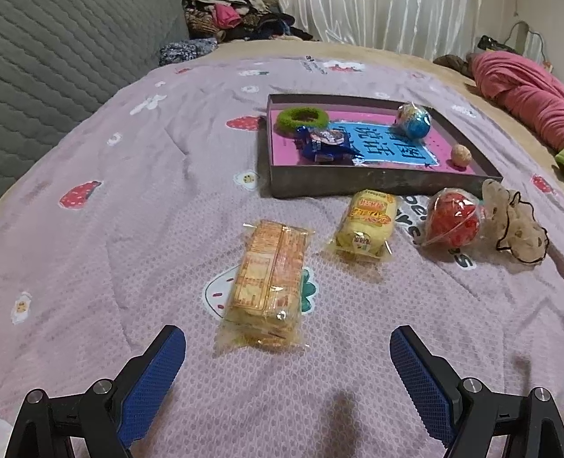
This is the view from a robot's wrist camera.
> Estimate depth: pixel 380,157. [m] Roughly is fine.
0.33 metres
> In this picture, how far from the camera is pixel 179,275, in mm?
192 millimetres
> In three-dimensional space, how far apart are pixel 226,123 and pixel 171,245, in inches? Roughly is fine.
10 inches
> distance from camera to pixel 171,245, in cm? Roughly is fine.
21 centimetres
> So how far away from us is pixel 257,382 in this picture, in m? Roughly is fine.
0.14 metres
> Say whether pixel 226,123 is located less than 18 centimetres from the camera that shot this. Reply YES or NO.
NO
